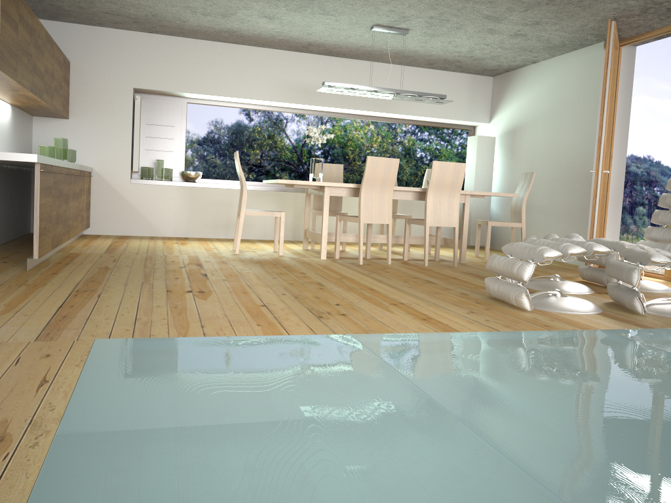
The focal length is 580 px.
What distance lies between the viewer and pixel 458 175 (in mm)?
5629

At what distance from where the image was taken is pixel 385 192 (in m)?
5.57

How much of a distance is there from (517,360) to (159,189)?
5670 mm

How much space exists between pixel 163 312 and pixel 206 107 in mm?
5202

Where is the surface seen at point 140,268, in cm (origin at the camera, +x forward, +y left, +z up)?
(441, 148, -26)

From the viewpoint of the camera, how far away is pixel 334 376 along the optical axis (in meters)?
2.08

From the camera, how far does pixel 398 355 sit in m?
2.39

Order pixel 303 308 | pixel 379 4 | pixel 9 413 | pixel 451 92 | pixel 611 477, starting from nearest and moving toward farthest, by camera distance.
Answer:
pixel 611 477 → pixel 9 413 → pixel 303 308 → pixel 379 4 → pixel 451 92

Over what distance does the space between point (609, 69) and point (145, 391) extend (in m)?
5.28

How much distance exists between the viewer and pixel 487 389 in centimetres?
203

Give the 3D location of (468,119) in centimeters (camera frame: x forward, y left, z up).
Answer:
(829, -190, 164)

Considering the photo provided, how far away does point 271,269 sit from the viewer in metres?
4.78

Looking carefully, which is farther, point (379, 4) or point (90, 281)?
point (379, 4)

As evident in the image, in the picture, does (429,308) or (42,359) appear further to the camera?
(429,308)

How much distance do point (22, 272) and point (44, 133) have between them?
11.1 ft

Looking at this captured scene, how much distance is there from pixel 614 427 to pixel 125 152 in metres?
6.45

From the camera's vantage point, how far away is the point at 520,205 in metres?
6.57

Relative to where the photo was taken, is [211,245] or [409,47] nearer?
[211,245]

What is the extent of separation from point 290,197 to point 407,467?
6370 millimetres

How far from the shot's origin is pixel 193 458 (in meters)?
1.39

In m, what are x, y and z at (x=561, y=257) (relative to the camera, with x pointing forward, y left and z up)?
(3.50, -1.36, -0.14)

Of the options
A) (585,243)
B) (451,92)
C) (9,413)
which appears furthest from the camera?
(451,92)

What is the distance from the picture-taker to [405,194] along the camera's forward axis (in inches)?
230
